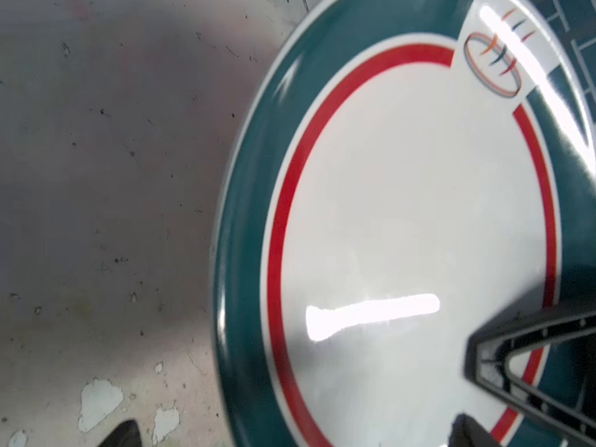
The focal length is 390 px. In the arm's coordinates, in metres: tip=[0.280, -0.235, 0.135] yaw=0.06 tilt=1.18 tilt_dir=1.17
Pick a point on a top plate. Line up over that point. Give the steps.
Top plate: at (414, 214)
Spot straight below the gripper: (261, 423)
Gap right in the image ≈ 0.044 m
Gap up in the image ≈ 0.062 m
Image right, in the arm's axes = (cos(yaw), sin(yaw)) = (cos(0.06), sin(0.06)) = (0.998, 0.060)
Image up, in the arm's axes = (-sin(yaw), cos(yaw)) = (-0.060, 0.998)
Move = gap right * image right + gap up * image up = 0.044 * (0.998, 0.060) + 0.062 * (-0.060, 0.998) = (0.040, 0.065) m
Goal = tip + move = (0.280, -0.235) + (0.040, 0.065) = (0.320, -0.170) m
Length of the move = sqrt(0.040^2 + 0.065^2) = 0.076 m
Lined up already (within 0.02 m)? 0.076 >= 0.02, so no
